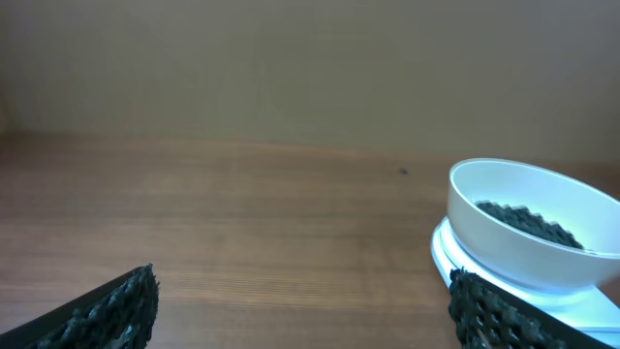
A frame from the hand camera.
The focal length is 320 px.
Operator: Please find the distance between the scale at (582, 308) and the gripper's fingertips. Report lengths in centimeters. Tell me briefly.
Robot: Around 33.3 cm to the scale.
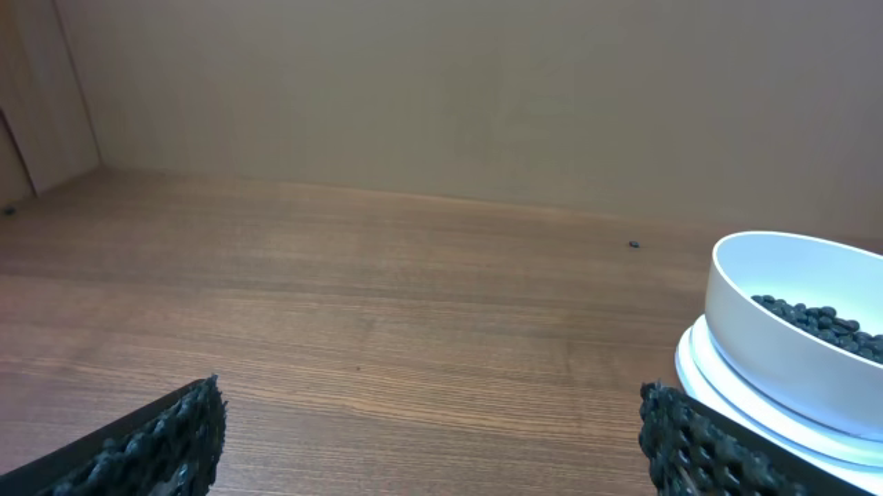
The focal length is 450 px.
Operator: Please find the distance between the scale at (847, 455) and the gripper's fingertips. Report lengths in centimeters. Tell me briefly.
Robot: Around 29.9 cm to the scale.
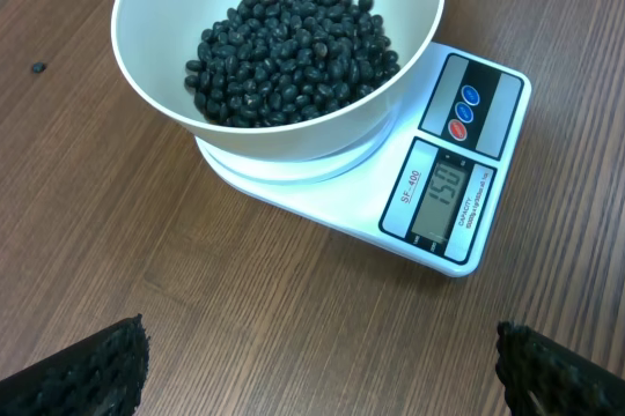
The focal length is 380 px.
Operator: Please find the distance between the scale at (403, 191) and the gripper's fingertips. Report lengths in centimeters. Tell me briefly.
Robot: Around 14.9 cm to the scale.
